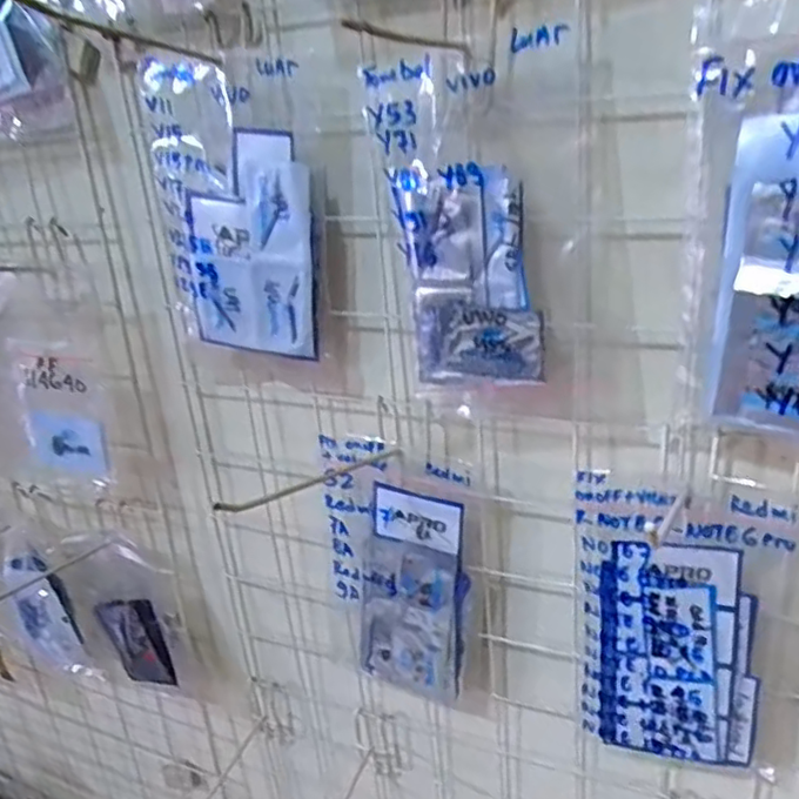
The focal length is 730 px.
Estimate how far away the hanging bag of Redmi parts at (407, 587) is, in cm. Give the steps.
Endpoints: (383, 439), (406, 691)
Real size ≈ 18.1 cm
Apparent size = √((406 − 383)² + (691 − 439)²) = 253 px
Depth = focal length × real size / apparent size = 730 × 18.1 / 253 = 52.2 cm
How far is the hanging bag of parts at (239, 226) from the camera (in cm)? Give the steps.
Endpoints: (213, 68), (263, 352)
Real size ≈ 18.8 cm
Apparent size = √((263 − 213)² + (352 − 68)²) = 288 px
Depth = focal length × real size / apparent size = 730 × 18.8 / 288 = 47.7 cm
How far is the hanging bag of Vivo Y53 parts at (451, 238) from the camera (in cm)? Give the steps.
Endpoints: (425, 54), (494, 381)
Real size ≈ 18.6 cm
Apparent size = √((494 − 425)² + (381 − 54)²) = 334 px
Depth = focal length × real size / apparent size = 730 × 18.6 / 334 = 40.7 cm
